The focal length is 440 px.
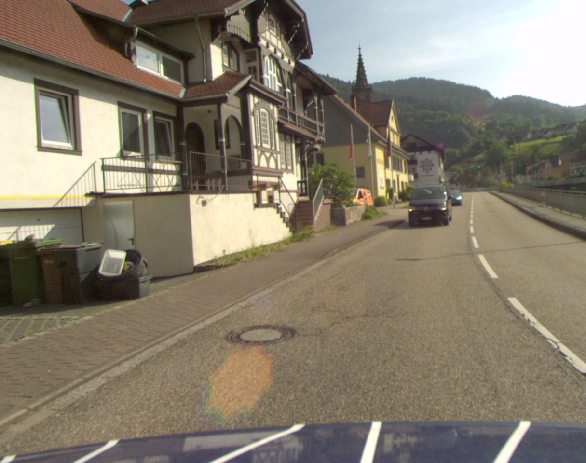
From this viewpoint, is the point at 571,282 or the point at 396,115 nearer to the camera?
the point at 571,282

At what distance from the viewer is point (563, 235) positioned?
16.0 meters

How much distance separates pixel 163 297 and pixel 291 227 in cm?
825

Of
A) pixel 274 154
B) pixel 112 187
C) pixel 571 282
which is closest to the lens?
pixel 571 282

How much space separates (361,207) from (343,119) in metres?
22.8

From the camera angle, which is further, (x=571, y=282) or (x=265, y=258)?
(x=265, y=258)

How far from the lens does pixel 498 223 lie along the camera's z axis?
2160 cm

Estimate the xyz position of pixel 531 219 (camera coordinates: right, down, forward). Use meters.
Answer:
(13.78, -0.63, 23.23)

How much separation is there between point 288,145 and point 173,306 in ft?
41.6

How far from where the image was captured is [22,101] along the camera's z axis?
33.4ft

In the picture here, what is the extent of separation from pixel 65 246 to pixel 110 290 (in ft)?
16.4

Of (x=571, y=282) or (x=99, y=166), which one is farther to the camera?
(x=99, y=166)

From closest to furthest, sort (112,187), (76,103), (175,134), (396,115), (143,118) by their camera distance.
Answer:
(76,103), (112,187), (143,118), (175,134), (396,115)

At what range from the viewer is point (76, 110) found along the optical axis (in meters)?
11.4

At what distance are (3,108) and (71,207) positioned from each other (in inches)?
96.3

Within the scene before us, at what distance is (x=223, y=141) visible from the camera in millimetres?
14165

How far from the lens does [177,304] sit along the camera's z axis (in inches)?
300

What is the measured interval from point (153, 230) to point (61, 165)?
242cm

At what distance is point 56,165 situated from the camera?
1095cm

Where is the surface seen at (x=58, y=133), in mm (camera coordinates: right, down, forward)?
(-5356, -2362, 11514)

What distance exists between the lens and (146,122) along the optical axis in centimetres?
1352

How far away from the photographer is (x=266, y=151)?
1654 cm

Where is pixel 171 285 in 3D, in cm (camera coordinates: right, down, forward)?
(-254, 118, 1057)
